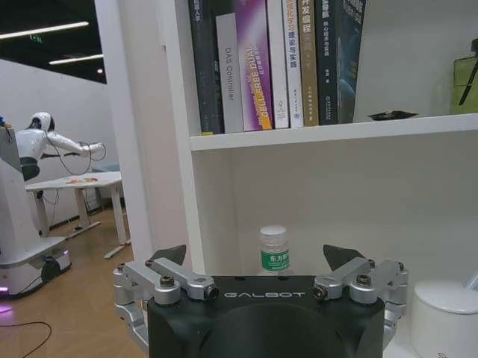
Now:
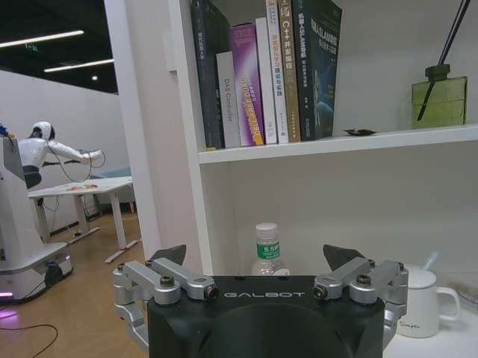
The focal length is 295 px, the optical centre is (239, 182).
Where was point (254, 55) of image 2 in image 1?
[262, 16]
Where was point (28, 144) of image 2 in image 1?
[27, 135]
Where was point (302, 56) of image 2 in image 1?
[324, 16]
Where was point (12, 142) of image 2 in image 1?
[9, 132]
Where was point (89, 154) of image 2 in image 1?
[89, 147]
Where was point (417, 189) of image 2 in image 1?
[452, 188]
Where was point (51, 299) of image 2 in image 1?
[47, 295]
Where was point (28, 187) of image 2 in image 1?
[26, 179]
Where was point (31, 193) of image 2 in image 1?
[29, 186]
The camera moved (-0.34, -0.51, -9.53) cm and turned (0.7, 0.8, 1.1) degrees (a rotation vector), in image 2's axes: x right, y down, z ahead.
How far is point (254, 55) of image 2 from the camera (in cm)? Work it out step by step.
In image 1: (262, 16)
Lens distortion: small
Without the rotation = (262, 16) rotated by (-0.7, -0.8, -1.1) degrees = (255, 20)
Parallax in y = 20 - 55 = -35 px
Pixels from centre = 20 - 182 = -162 px
Depth = (focal length * move down - pixels from centre * move ahead) / parallax = (295 * (-0.51) - (-162) * (-9.53)) / (-35) = (-150.45 - 1543.86) / (-35) = -1694.31 / (-35) = 48.4 cm
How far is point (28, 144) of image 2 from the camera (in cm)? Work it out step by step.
In image 1: (27, 135)
Lens distortion: small
Without the rotation = (27, 135) rotated by (-0.7, -0.8, -1.1) degrees = (20, 142)
Parallax in x = 20 - 28 = -8 px, too small to triangulate
Estimated depth ≈ 245.2 cm
